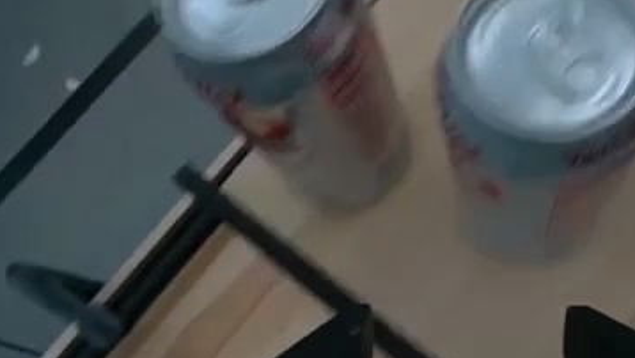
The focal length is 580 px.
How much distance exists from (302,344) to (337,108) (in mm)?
120

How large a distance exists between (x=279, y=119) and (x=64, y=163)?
5.049ft

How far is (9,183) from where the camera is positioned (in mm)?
1628

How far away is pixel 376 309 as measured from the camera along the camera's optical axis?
0.835 ft

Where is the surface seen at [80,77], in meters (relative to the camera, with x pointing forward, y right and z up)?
(1.682, -0.613, 0.263)

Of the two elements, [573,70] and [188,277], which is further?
[188,277]

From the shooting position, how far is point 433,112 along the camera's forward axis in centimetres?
28.0

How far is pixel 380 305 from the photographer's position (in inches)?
10.02

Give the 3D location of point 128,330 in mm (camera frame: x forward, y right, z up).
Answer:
(449, -138, -114)

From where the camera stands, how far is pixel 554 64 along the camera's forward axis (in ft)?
0.465

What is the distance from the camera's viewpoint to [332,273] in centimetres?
26.6

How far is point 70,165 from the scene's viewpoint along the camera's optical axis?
159.3 cm

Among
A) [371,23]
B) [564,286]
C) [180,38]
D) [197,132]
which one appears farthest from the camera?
[197,132]

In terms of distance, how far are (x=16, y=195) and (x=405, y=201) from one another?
1.556 metres

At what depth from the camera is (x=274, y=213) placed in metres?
0.287

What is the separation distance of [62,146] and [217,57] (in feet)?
5.166

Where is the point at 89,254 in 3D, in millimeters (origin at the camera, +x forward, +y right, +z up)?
(1484, -539, -186)

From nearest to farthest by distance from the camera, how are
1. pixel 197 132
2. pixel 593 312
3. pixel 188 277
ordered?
pixel 593 312
pixel 188 277
pixel 197 132

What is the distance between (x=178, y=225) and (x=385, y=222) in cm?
22.7

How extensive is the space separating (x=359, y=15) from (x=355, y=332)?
0.122 m

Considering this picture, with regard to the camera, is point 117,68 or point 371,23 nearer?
point 371,23

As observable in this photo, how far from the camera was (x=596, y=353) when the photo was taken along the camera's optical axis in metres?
0.082
